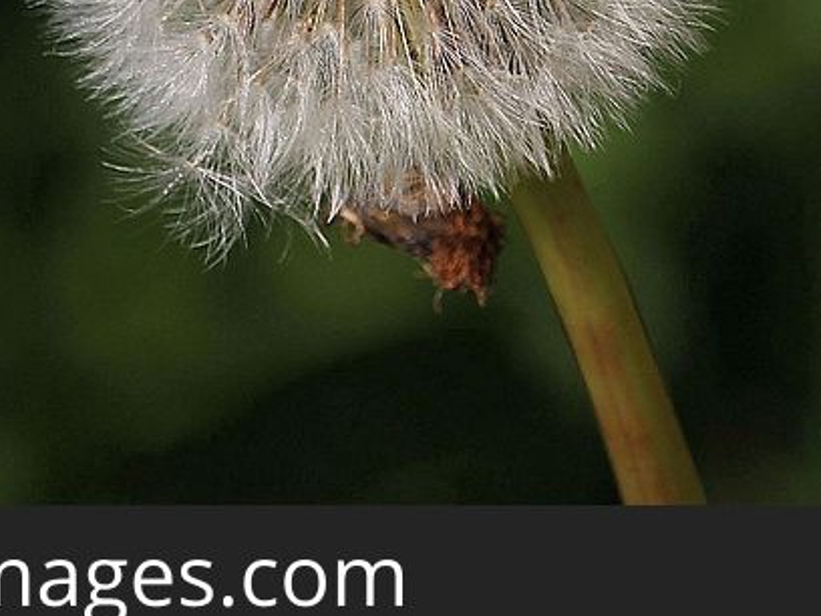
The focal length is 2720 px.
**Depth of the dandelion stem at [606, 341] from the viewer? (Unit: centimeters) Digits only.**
15.3

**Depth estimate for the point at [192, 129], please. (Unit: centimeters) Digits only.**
16.8

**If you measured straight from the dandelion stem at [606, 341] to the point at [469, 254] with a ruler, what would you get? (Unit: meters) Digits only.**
0.010

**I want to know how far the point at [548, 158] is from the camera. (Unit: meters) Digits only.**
0.155

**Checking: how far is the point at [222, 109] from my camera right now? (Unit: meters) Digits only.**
0.165

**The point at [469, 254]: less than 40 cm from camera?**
yes

